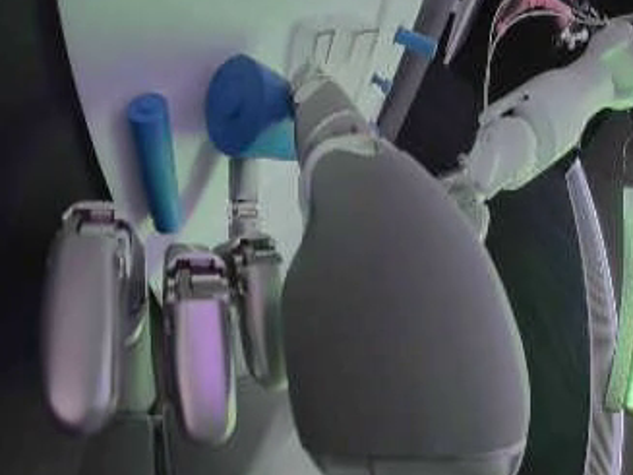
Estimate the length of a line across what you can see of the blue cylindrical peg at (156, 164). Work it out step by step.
True size: about 4.8 cm
Edge pixels: (144, 93), (168, 233)
Size in pixels = sqrt((168 - 144)^2 + (233 - 93)^2) = 142 px
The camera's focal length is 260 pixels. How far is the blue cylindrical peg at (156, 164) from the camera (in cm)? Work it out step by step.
Distance from the camera = focal length * true size / size in pixels = 260 * 4.8 / 142 = 8.8 cm
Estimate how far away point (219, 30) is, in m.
0.09
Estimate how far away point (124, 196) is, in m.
0.10
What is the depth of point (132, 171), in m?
0.09
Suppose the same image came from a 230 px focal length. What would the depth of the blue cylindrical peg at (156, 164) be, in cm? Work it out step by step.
Distance from the camera = focal length * true size / size in pixels = 230 * 4.8 / 142 = 7.8 cm
